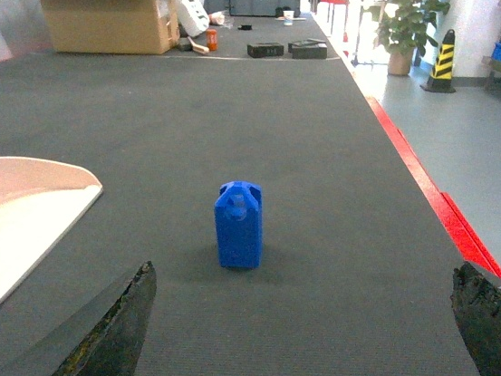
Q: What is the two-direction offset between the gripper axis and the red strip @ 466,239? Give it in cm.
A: Right 23.8 centimetres and down 20.8 centimetres
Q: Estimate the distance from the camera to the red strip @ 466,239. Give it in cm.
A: Around 44.7 centimetres
